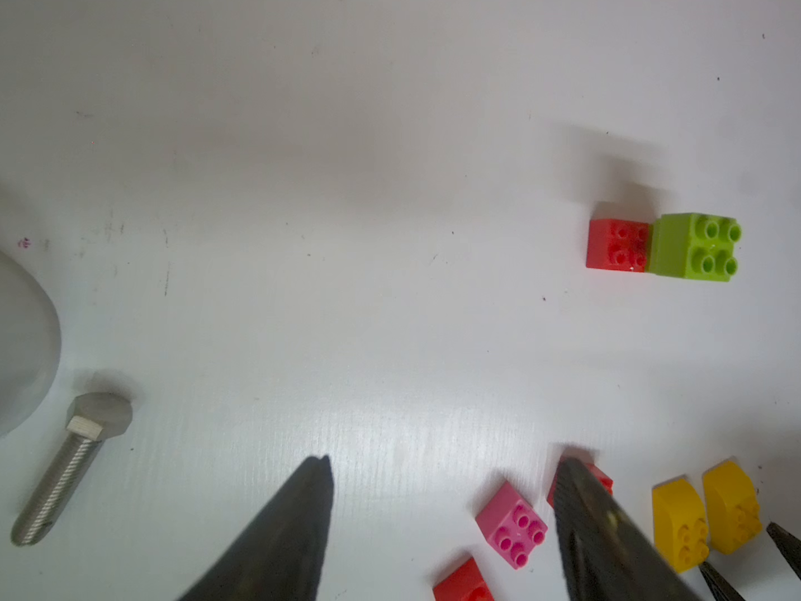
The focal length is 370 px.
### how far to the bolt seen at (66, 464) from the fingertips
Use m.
0.189

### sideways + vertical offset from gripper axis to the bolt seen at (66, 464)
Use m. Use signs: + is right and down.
-0.171, 0.063

